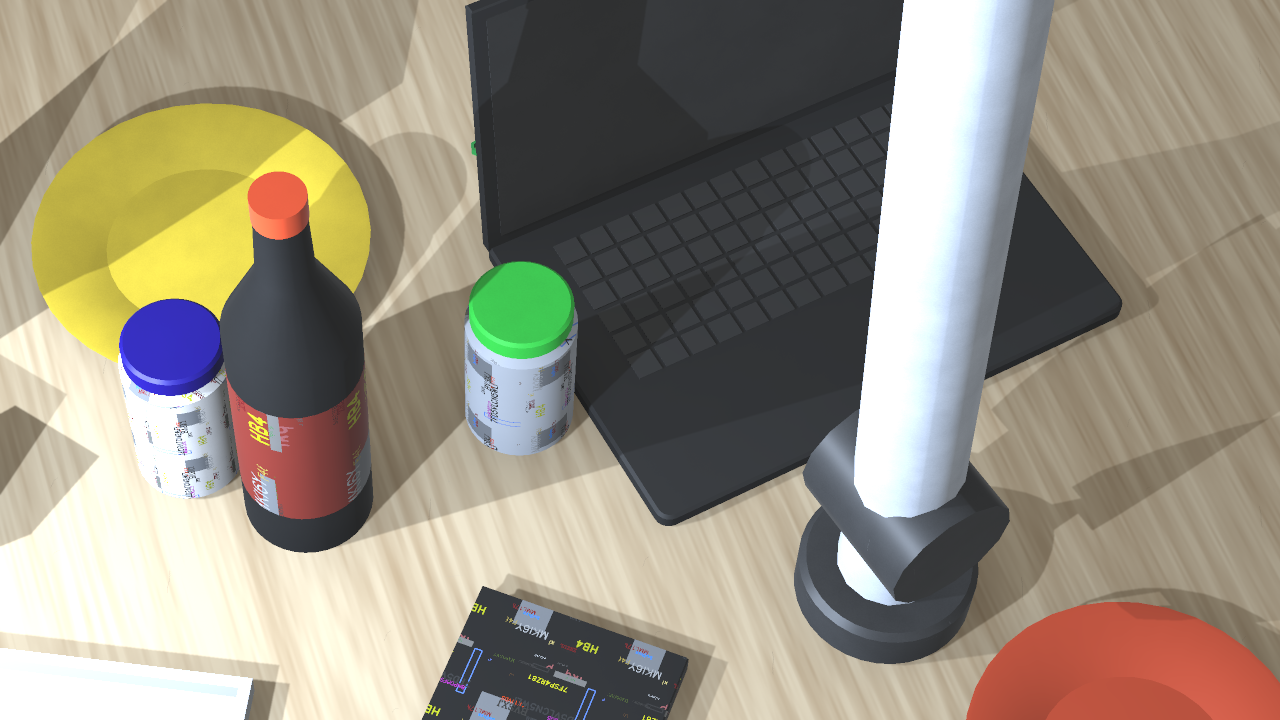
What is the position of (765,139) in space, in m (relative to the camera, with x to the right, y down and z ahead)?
(0.081, -0.143, 1.753)

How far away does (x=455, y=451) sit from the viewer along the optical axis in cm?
162.7

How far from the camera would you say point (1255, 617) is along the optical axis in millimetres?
1593

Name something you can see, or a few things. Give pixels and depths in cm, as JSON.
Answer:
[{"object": "plate", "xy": [181, 214], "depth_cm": 170.7}, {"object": "laptop", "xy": [721, 221], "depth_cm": 171.4}]

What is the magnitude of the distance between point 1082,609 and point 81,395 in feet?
2.006

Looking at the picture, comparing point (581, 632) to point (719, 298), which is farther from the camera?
point (719, 298)

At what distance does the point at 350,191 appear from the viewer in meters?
1.711

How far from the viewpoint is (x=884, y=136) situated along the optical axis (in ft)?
5.768

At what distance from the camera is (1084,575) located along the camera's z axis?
5.257 feet

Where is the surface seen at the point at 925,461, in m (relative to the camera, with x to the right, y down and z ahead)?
(0.148, 0.053, 1.403)

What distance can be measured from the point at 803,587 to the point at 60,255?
0.508 metres

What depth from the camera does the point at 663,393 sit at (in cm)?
164.3

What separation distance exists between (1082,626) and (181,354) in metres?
0.540

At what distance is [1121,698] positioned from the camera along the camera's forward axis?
1555 mm

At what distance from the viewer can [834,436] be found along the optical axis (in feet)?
4.872

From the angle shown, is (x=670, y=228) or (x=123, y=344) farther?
(x=670, y=228)

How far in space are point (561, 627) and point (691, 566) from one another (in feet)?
0.301
